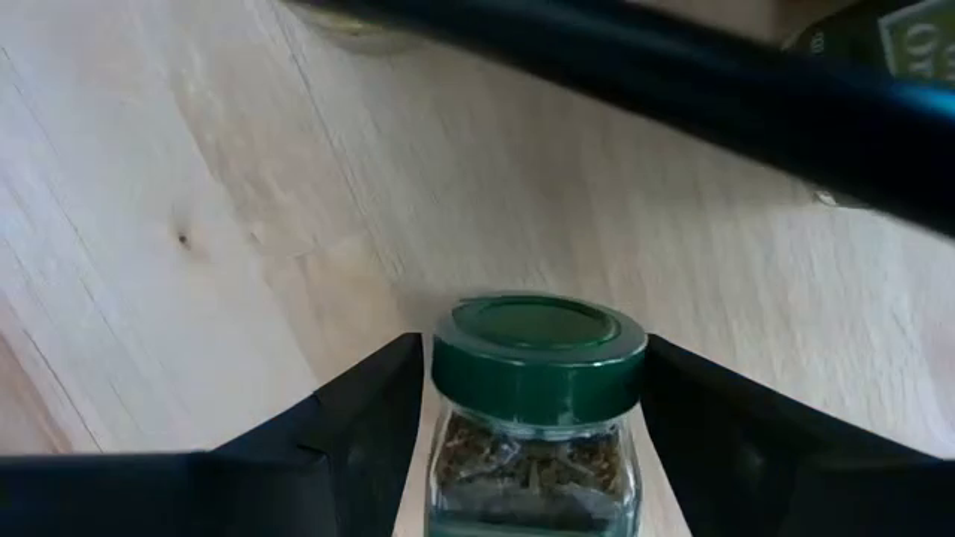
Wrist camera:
What is the distance that the fingertips are from the green-lidded spice jar at <537, 360> in centimeters? Format: JSON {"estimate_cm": 2.3}
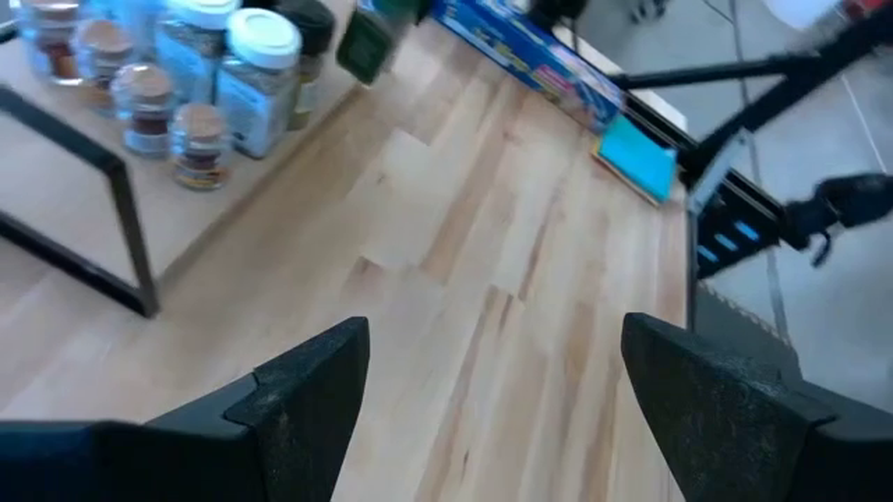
What is the distance that the fingertips are from the spice jars at <208, 77> in centimeters? Format: JSON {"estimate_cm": 32.3}
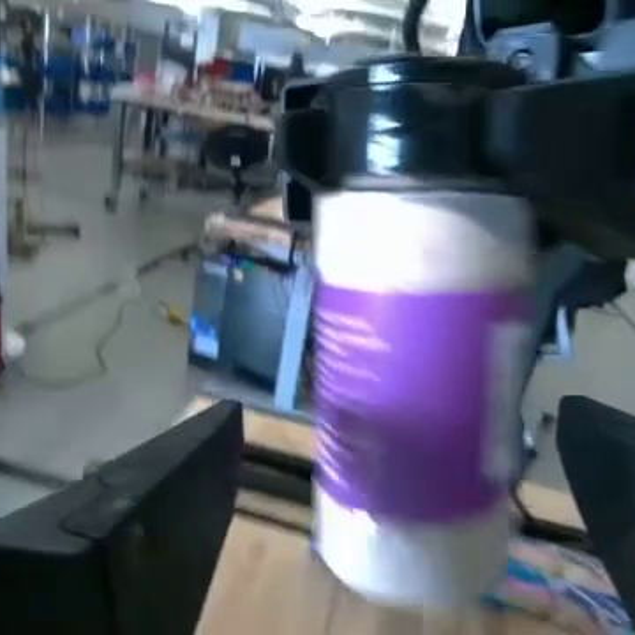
What is the distance that the fingertips are from the purple-labelled spice jar at <424, 381> in centimeters? Format: JSON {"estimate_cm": 1.1}
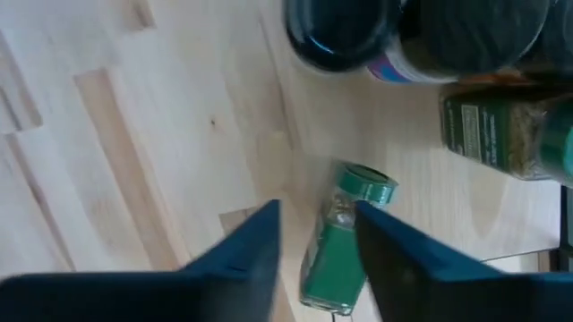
What is the distance that the fingertips are from the toppled green-capped jar at <340, 236> in centimeters? Format: JSON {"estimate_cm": 9.9}
